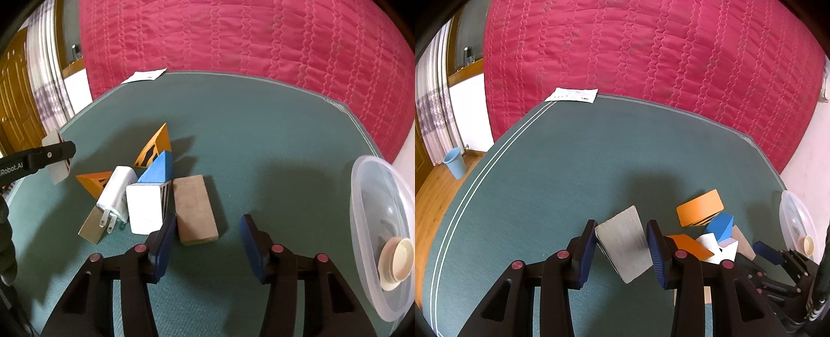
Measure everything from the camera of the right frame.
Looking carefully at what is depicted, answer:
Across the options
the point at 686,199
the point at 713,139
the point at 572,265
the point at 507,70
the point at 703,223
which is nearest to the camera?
the point at 572,265

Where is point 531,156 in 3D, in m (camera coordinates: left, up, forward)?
(0.148, 0.041, 0.224)

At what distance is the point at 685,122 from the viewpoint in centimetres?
39.9

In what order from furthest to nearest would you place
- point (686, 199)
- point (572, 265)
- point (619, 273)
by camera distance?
point (686, 199)
point (619, 273)
point (572, 265)

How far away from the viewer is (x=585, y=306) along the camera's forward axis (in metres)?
0.109

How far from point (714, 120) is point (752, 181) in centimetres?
34.7

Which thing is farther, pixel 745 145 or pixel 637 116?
pixel 745 145

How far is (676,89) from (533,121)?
457 mm

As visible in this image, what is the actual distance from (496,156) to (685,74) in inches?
22.63

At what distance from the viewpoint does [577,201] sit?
18.5cm

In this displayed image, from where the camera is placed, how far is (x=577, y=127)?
298 millimetres

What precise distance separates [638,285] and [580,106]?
40.0 cm

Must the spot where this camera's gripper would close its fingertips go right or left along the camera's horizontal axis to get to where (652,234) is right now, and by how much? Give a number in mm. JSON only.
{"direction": "right", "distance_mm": 19}

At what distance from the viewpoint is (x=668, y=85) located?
0.456m

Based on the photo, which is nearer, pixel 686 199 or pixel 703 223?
pixel 703 223

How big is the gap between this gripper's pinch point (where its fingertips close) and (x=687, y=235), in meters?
0.093

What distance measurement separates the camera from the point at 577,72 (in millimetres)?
433

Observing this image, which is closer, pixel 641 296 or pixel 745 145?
pixel 641 296

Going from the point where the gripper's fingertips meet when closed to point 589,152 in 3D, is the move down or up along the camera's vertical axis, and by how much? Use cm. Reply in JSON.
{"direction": "up", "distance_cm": 8.2}

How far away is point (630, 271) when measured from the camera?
0.111 metres

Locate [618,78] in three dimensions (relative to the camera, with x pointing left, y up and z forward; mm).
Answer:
(20, 341, 449)

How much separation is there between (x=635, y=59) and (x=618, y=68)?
0.223 feet

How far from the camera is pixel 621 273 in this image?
10.8 centimetres

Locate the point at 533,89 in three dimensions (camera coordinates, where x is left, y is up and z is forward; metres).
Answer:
(0.341, 0.350, 0.461)

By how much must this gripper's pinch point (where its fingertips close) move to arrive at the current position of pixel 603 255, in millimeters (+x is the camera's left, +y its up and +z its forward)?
(19, -39, 16)

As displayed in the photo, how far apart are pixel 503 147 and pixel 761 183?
559mm

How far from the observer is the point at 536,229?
151mm
